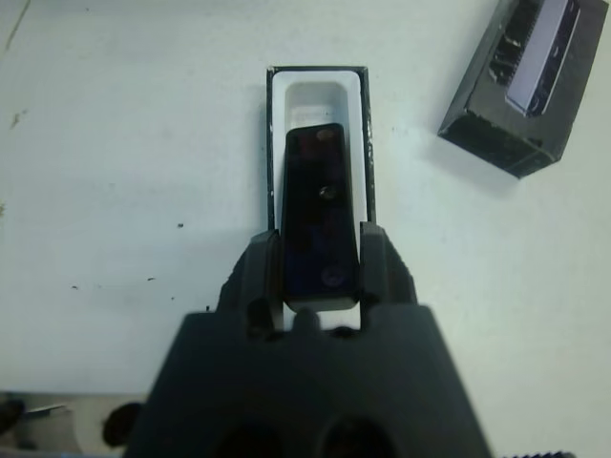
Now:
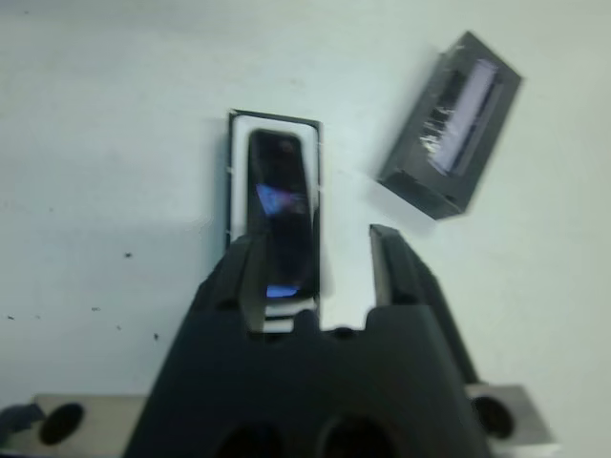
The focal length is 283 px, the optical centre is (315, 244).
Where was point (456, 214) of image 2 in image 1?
[547, 163]
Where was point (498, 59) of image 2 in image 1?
out of view
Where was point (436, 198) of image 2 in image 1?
[519, 145]
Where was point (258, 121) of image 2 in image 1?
[297, 75]
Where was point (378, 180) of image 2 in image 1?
[440, 134]
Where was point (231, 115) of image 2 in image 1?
[269, 73]
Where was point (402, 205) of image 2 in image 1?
[471, 162]
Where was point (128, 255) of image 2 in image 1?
[177, 227]
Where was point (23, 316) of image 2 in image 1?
[82, 288]
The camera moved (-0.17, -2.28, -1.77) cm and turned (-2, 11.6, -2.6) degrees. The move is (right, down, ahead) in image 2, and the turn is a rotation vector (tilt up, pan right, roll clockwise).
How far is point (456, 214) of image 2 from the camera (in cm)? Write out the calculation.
Same point in image 1: (547, 163)
Lens distortion: small
Corrected for the turn = (547, 163) rotated by (2, -11.6, 2.6) degrees = (468, 172)
Disparity in y = 172 - 214 = -42 px
Pixels from centre = 172 - 244 = -72 px
Depth = (focal length * move down - pixels from centre * move ahead) / disparity = (283 * (-2.28) - (-72) * (-1.77)) / (-42) = (-645.24 - 127.44) / (-42) = -772.68 / (-42) = 18.4 cm
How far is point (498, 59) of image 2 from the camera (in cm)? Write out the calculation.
Same point in image 1: out of view, so can't triangulate
Depth ~ 18.9 cm
